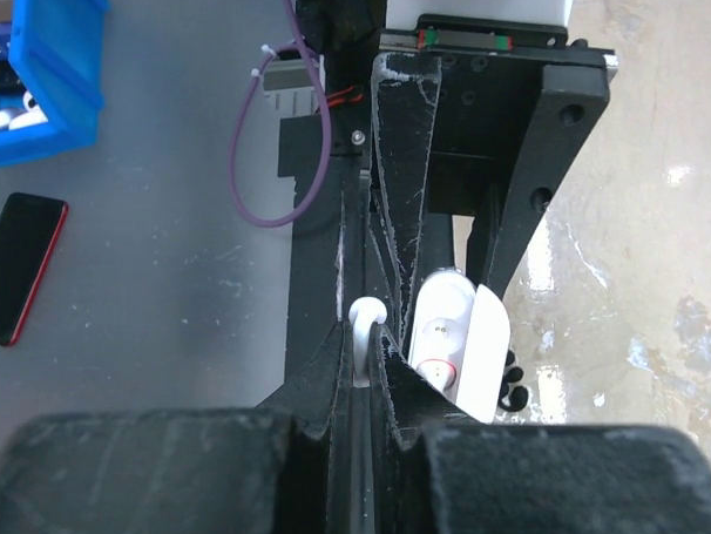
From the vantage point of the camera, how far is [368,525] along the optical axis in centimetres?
35.6

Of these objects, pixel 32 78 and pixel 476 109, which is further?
pixel 32 78

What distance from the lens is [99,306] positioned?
1.499ft

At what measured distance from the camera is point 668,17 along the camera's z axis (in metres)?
0.430

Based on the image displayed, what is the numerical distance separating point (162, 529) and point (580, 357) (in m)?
0.392

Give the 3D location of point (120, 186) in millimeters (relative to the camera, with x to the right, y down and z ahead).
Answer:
(-249, -86, 492)

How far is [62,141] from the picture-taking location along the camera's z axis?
485 mm

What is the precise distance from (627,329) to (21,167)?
638 millimetres

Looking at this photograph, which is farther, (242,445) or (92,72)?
(92,72)

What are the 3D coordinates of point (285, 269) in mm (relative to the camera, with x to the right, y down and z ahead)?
(-64, 2, 430)

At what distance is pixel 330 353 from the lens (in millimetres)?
110

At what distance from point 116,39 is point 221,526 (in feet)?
2.155

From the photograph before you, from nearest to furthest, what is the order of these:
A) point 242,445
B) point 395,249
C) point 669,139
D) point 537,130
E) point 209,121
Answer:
1. point 242,445
2. point 537,130
3. point 395,249
4. point 669,139
5. point 209,121

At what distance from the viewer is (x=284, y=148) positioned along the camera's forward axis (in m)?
0.463

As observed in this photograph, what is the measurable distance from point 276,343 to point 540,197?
29.6cm

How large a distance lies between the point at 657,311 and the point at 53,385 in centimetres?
54.6

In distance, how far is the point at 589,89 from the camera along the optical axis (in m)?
0.138

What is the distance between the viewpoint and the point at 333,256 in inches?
16.68

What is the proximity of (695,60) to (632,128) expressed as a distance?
0.090 meters

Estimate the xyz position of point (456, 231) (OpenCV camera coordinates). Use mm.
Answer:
(91, -31, 413)

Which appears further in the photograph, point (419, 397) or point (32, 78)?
point (32, 78)

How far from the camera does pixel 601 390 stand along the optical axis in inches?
14.00

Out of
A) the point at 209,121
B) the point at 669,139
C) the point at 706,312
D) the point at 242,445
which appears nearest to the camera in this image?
the point at 242,445
